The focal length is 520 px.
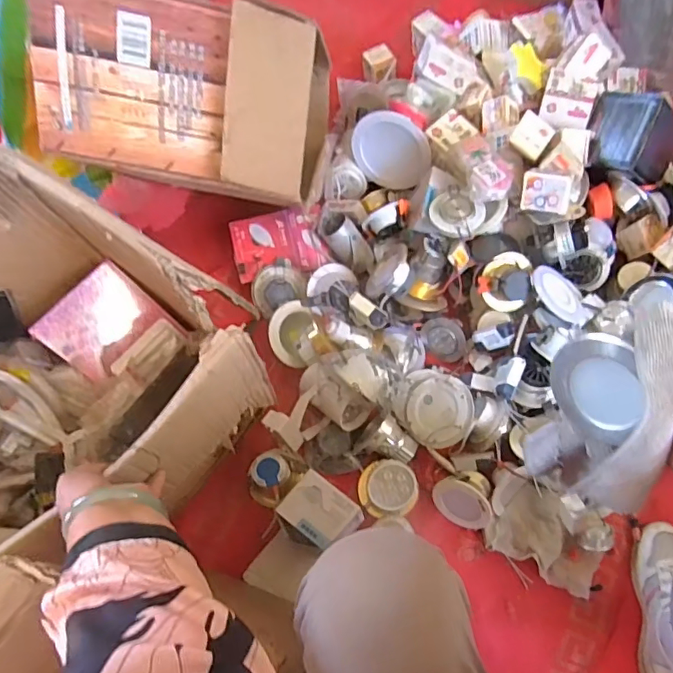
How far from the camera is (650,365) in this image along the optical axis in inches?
13.20

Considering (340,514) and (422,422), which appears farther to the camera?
(422,422)

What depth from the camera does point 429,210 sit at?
0.887 m

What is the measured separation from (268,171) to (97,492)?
1.644ft

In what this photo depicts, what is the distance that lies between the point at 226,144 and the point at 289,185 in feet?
0.301

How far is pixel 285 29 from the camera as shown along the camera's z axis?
74.7 cm

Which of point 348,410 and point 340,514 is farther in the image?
point 348,410

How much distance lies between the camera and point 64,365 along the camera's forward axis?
81.3 centimetres

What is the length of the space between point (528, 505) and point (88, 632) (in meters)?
0.627

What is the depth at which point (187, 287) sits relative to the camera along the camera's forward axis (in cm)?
60.0

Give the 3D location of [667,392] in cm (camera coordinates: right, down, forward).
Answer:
(23.2, 4.0, 33.1)

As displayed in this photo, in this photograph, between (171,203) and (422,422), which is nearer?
(422,422)

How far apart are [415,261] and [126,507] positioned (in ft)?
2.070

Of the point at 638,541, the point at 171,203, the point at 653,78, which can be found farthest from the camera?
the point at 653,78

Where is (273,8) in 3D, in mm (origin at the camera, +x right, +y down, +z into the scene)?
(-67, -397, 777)

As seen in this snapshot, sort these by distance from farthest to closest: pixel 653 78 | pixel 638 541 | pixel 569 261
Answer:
pixel 653 78, pixel 569 261, pixel 638 541

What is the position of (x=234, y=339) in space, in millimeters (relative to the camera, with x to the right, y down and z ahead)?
(-100, 13, 570)

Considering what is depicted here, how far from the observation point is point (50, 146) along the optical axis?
82.9cm

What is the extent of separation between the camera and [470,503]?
28.73 inches

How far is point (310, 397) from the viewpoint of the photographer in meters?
0.806

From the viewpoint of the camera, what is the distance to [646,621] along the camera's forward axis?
2.104 feet

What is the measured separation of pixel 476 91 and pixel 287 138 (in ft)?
1.443

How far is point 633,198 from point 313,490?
73.6 cm
